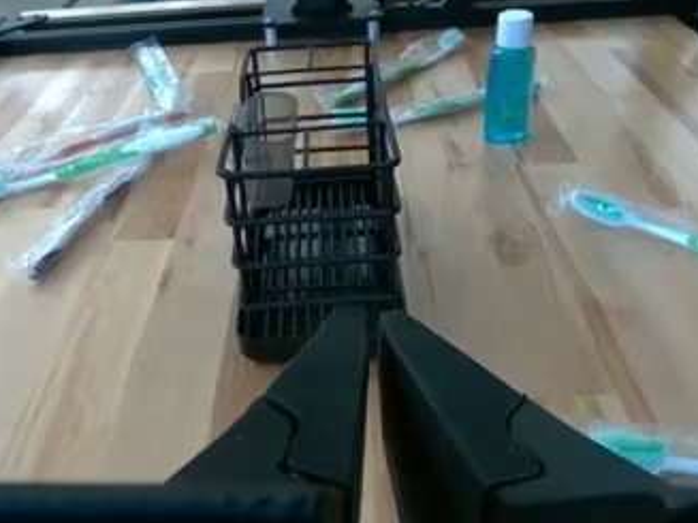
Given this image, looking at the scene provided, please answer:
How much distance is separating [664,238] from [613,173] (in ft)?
0.242

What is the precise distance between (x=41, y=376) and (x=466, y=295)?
0.214 metres

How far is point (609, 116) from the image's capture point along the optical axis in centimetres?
52.4

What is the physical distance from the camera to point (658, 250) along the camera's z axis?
0.385m

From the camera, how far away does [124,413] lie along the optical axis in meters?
0.306

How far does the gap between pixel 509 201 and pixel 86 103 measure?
0.391 m

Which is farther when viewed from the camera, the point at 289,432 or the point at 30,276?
the point at 30,276

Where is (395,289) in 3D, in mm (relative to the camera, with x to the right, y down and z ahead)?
(23, 14, 347)

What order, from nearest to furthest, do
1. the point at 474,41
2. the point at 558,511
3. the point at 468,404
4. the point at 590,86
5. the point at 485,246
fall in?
the point at 558,511 < the point at 468,404 < the point at 485,246 < the point at 590,86 < the point at 474,41

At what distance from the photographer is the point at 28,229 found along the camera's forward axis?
1.425 feet

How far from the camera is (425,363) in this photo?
0.086 metres

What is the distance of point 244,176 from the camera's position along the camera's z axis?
0.943 feet

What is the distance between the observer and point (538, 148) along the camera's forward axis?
19.25 inches

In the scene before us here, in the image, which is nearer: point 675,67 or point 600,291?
point 600,291

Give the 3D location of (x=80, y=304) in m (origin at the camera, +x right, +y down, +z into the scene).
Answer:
(-0.147, 0.023, 0.370)

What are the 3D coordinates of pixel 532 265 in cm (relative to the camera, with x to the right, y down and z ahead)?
(9.8, 0.2, 38.0)

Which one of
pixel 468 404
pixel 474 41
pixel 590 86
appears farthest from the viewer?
pixel 474 41

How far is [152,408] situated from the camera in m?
0.308

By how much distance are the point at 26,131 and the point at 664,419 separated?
51.3cm

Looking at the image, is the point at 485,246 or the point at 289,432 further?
the point at 485,246

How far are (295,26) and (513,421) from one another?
0.682 m

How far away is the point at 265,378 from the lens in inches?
12.59

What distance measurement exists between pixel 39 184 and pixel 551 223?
34.4cm
